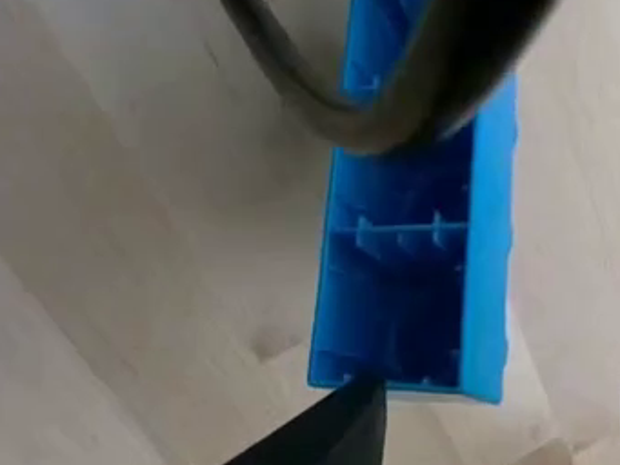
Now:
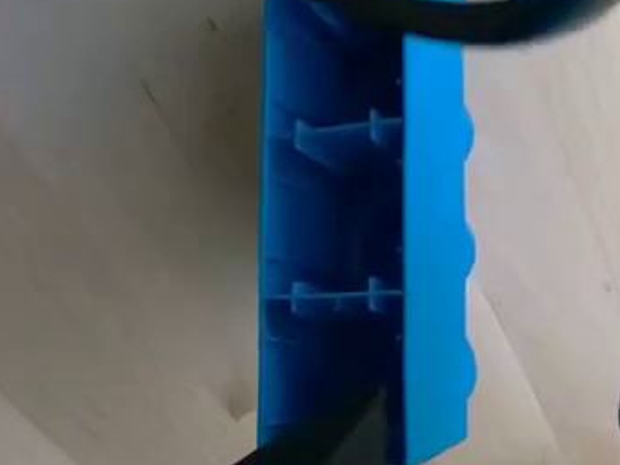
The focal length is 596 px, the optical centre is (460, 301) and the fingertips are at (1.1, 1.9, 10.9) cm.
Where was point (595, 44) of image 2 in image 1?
[602, 40]
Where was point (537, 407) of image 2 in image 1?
[534, 373]
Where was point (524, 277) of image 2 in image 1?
[533, 248]
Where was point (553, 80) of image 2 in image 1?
[566, 70]
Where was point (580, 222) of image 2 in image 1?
[584, 203]
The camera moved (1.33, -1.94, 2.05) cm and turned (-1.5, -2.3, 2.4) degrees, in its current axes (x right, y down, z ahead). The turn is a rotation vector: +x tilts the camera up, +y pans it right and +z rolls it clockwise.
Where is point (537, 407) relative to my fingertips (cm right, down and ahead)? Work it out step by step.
Match in image 1: (534, 373)
Lens distortion: small
With the camera's turn undone = (534, 373) rotated by (1.5, 2.3, -2.4) degrees = (561, 354)
Shift in y = 354 - 407 = -53 px
Pixels from centre = 354 - 301 = 53 px
Depth = (focal length * move down - pixels from centre * move ahead) / shift = (596 * (-1.94) - 53 * 2.05) / (-53) = (-1156.24 - 108.65) / (-53) = -1264.89 / (-53) = 23.9 cm
Right of the camera = (x - centre x) * depth / focal length = (537 - 460) * 23.9 / 596 = 3.1 cm
Down from the camera = (y - centre y) * depth / focal length = (407 - 301) * 23.9 / 596 = 4.3 cm
From the fingertips = (right, down, depth) - fingertips = (3.1, 4.3, 23.9) - (1.1, 1.9, 10.9) = (2.0, 2.4, 13.0) cm
Would closing now pinch that exact spot? no
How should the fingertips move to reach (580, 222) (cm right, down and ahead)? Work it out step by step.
Match in image 1: (584, 203)
Lens distortion: small
With the camera's turn undone = (584, 203) rotated by (1.5, 2.3, -2.4) degrees = (605, 180)
Shift in y = 180 - 222 = -42 px
Pixels from centre = 180 - 301 = -121 px
Depth = (focal length * move down - pixels from centre * move ahead) / shift = (596 * (-1.94) - (-121) * 2.05) / (-42) = (-1156.24 - (-248.05)) / (-42) = -908.19 / (-42) = 21.6 cm
Right of the camera = (x - centre x) * depth / focal length = (580 - 460) * 21.6 / 596 = 4.3 cm
Down from the camera = (y - centre y) * depth / focal length = (222 - 301) * 21.6 / 596 = -2.9 cm
From the fingertips = (right, down, depth) - fingertips = (4.3, -2.9, 21.6) - (1.1, 1.9, 10.9) = (3.2, -4.8, 10.7) cm
Would closing now pinch that exact spot? no
